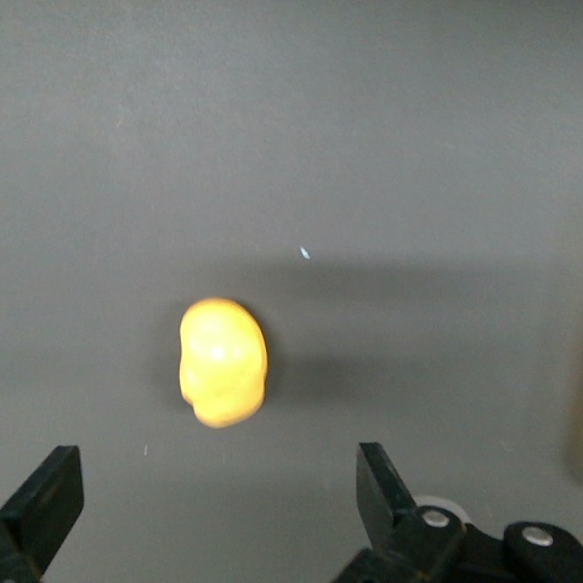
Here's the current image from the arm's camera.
Input: Tell me whether the jaws would still fall short of the small lumpy yellow-tan potato near x=224, y=364 once pushed 40cm along their axis. True or false?
Output: false
